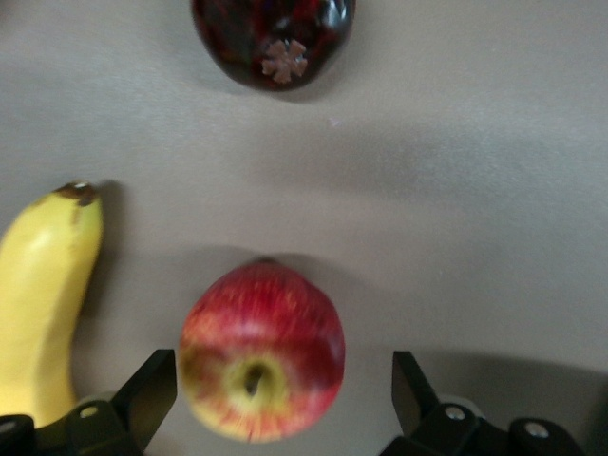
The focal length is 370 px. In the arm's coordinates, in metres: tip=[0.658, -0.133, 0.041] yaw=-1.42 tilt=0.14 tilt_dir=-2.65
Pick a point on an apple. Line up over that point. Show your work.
Apple: pixel (260, 356)
Going straight down, the gripper lands at: (283, 371)
Offset right in the picture ≈ -0.008 m
Offset up in the picture ≈ 0.020 m
Picture right, in the arm's axes = (cos(yaw), sin(yaw)) = (cos(-1.42), sin(-1.42)) = (0.150, -0.989)
Picture up, in the arm's axes = (-sin(yaw), cos(yaw)) = (0.989, 0.150)
Move = offset right × picture right + offset up × picture up = -0.008 × (0.150, -0.989) + 0.020 × (0.989, 0.150) = (0.019, 0.011) m
New position = tip + move = (0.658, -0.133) + (0.019, 0.011) = (0.677, -0.122) m
Length of the move = √(0.019² + 0.011²) = 0.022 m
Lined up before moving (within 0.02 m)? 0.022 ≥ 0.02, so no
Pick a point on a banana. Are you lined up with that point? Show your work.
Banana: pixel (49, 247)
Going straight down, the gripper lands at: (283, 371)
Offset right in the picture ≈ -0.101 m
Offset up in the picture ≈ 0.057 m
Picture right, in the arm's axes = (cos(yaw), sin(yaw)) = (cos(-1.42), sin(-1.42)) = (0.150, -0.989)
Picture up, in the arm's axes = (-sin(yaw), cos(yaw)) = (0.989, 0.150)
Move = offset right × picture right + offset up × picture up = -0.101 × (0.150, -0.989) + 0.057 × (0.989, 0.150) = (0.041, 0.108) m
New position = tip + move = (0.658, -0.133) + (0.041, 0.108) = (0.699, -0.025) m
Length of the move = √(0.041² + 0.108²) = 0.116 m
Lined up (within 0.02 m)? 0.116 ≥ 0.02, so no
